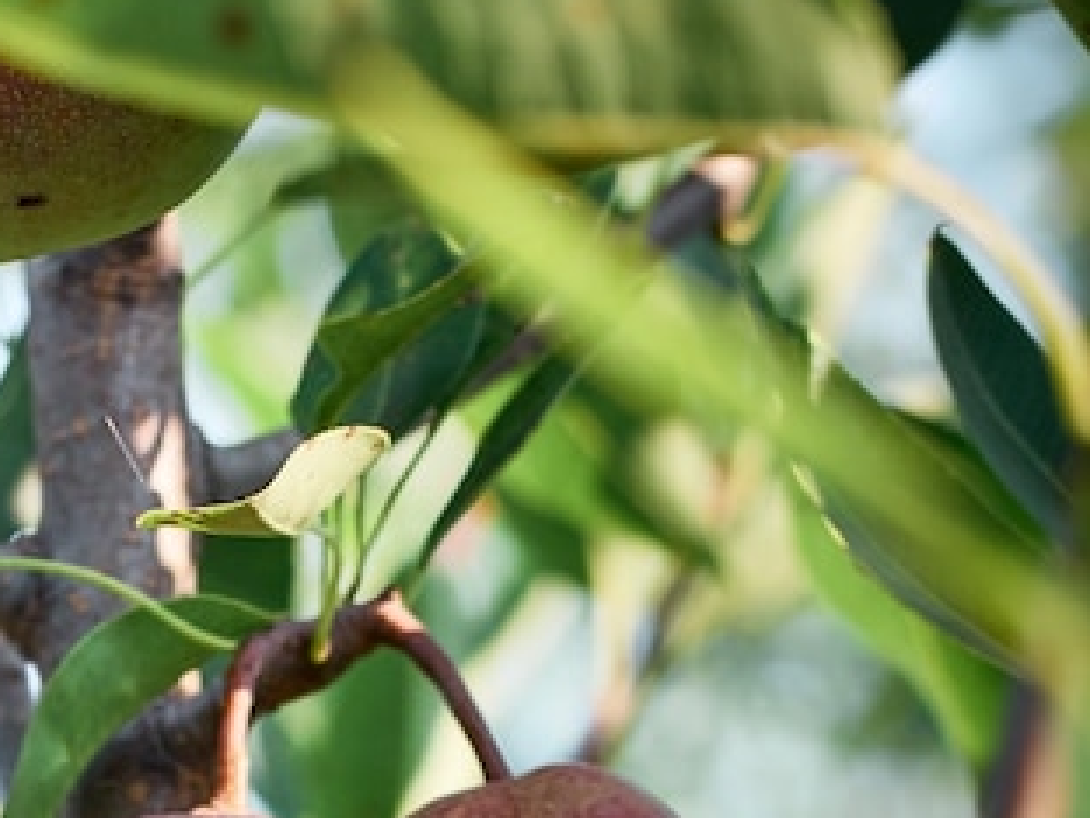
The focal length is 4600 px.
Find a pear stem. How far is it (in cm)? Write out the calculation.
Pixel: (441, 676)
Edge pixels: (382, 596), (508, 777)
Size in pixels = sqrt((508 - 382)^2 + (777 - 596)^2) = 221 px
Real size: about 3.2 cm
Depth = focal length * real size / size in pixels = 4600 * 3.2 / 221 = 66.6 cm
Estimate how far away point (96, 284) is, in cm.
70.2
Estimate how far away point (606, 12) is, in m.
0.41
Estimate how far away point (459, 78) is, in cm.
41.2
